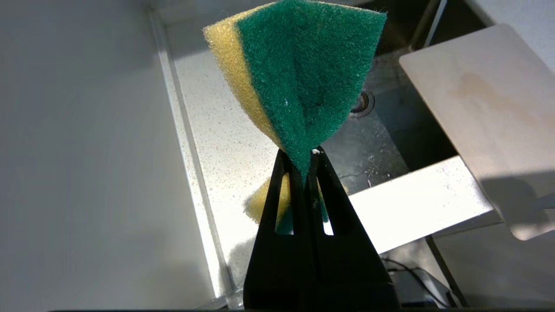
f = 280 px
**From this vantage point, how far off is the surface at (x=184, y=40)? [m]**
0.610 metres

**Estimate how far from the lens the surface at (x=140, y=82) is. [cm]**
39.7 centimetres

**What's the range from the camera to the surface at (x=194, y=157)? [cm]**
47.0 centimetres

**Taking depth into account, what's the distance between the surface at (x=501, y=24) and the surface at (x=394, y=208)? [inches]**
18.2 inches

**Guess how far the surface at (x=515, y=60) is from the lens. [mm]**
527 millimetres

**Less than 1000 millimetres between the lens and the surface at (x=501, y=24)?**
yep

